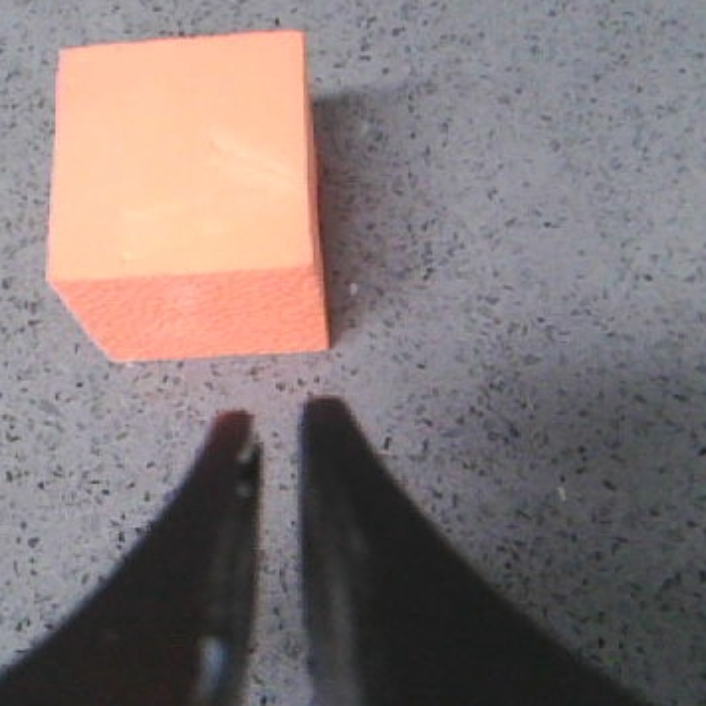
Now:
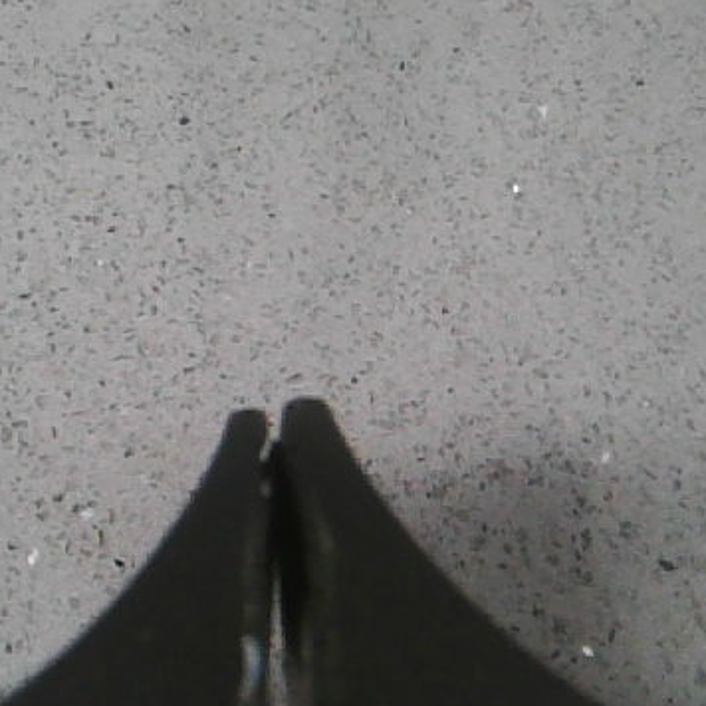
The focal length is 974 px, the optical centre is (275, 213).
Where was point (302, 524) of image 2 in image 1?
on the gripper
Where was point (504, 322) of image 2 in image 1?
out of view
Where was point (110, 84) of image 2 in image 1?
hidden
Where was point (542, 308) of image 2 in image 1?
out of view
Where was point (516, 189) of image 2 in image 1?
out of view
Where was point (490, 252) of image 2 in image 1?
out of view
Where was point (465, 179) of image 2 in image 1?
out of view
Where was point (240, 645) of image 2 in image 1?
on the gripper
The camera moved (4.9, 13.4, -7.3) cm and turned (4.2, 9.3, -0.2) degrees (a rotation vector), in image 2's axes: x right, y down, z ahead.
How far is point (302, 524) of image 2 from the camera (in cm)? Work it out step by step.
In image 1: it moves with the camera, so can't triangulate
Depth ≈ 8.8 cm
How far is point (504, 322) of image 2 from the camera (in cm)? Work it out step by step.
In image 1: out of view, so can't triangulate
Depth ≈ 27.6 cm
